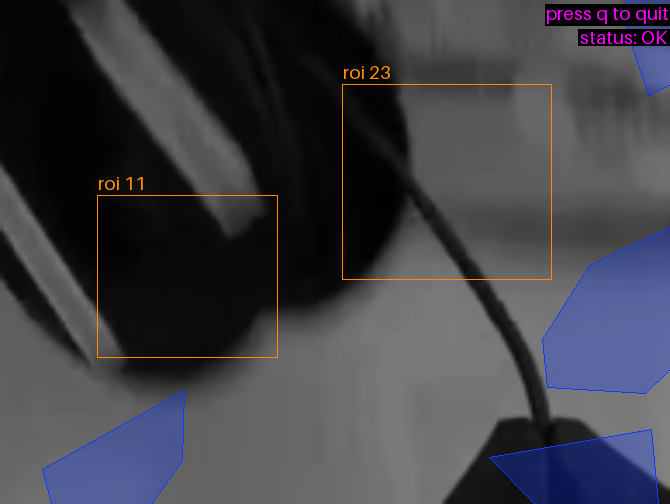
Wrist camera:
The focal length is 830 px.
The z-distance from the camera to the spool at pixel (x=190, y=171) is 0.15 metres.
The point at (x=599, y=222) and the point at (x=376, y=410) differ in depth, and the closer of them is the point at (x=376, y=410).
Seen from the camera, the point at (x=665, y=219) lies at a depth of 0.31 metres.
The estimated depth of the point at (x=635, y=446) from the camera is 0.27 metres.
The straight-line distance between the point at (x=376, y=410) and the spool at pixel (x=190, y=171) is 0.14 metres.
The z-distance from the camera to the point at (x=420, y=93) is 0.31 metres.
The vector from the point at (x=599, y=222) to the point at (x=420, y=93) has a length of 0.08 metres.
